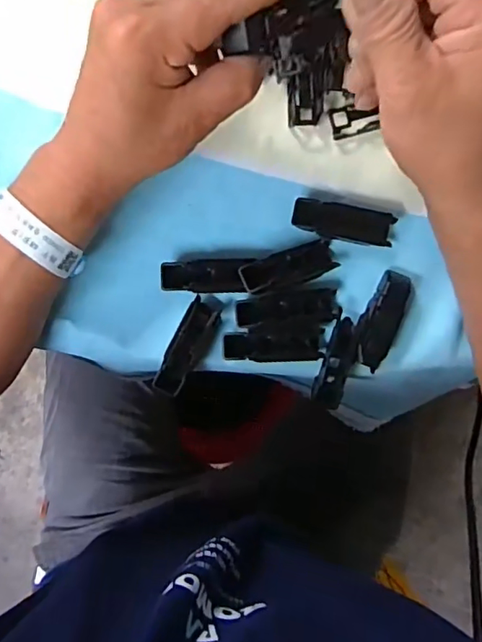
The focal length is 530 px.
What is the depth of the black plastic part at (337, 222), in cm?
35.0
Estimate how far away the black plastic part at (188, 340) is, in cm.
35.2
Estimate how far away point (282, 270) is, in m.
0.340
